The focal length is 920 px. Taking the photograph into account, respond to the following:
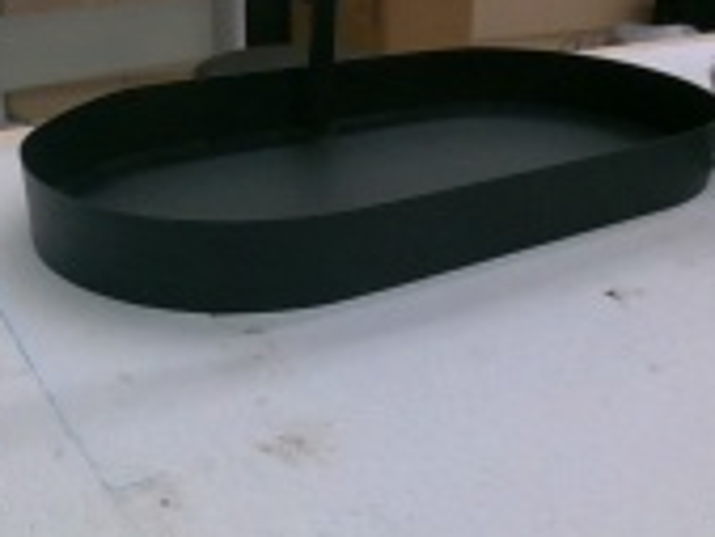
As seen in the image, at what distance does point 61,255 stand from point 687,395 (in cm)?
18.8

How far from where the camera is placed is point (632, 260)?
32.0cm

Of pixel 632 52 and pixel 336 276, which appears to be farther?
pixel 632 52

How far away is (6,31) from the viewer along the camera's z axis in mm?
1733

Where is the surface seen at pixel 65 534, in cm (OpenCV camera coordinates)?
(-6.1, 5.5, 18.9)

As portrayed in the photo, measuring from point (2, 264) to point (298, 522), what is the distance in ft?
0.520

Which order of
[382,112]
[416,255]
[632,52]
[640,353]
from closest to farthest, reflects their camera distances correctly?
[640,353] → [416,255] → [382,112] → [632,52]

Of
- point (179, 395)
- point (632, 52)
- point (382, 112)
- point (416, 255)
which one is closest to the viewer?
point (179, 395)

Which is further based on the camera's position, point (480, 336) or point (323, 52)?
point (323, 52)

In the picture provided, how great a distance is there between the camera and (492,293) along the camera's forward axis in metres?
0.293

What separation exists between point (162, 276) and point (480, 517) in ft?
0.400

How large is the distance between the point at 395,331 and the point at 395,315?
0.011 m

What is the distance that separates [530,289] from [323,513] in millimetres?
126

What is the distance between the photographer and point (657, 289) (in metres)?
0.298

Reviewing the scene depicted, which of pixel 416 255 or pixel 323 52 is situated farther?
pixel 323 52

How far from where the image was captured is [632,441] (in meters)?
0.225

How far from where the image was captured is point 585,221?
0.335 m

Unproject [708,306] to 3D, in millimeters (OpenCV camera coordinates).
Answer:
(109, 12, 289)

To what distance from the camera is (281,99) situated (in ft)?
1.376

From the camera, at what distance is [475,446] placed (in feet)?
0.727

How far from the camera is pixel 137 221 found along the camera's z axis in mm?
263

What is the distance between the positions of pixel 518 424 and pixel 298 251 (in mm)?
84

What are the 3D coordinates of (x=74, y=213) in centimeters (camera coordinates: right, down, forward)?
(-8.5, -1.7, 27.2)
